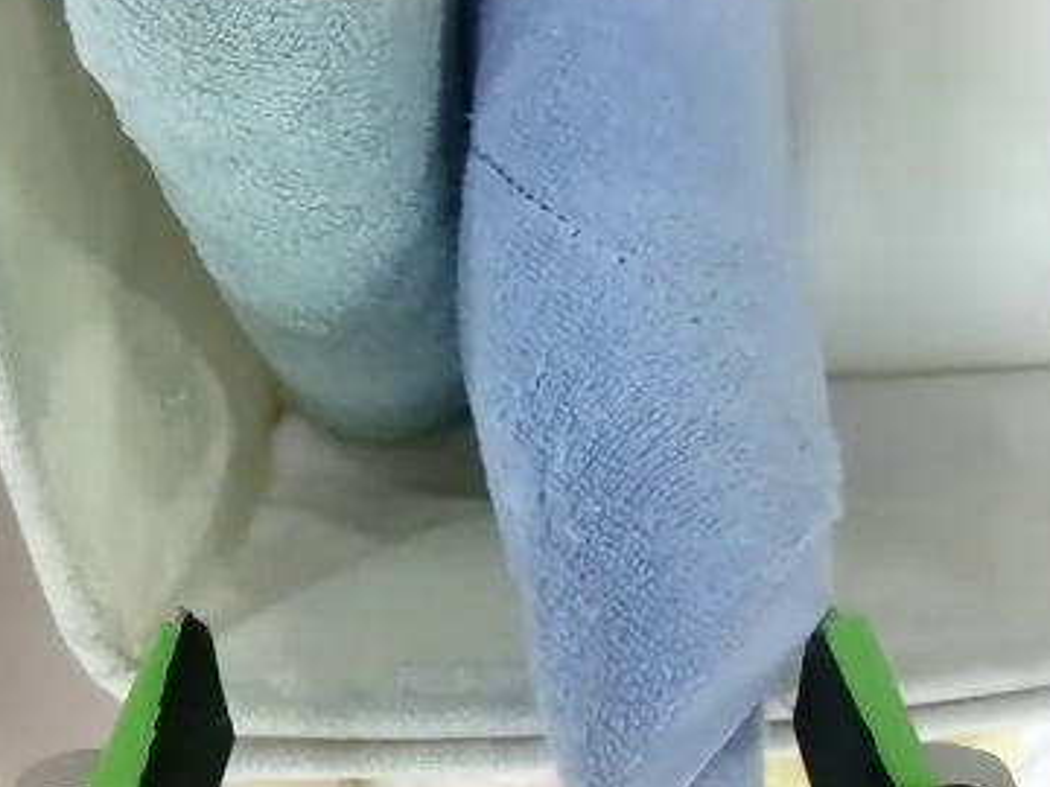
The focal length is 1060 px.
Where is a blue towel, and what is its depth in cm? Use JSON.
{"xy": [640, 336], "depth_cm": 16.0}
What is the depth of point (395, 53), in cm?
17.1
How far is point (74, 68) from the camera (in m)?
0.191
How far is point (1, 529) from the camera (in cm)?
35.8
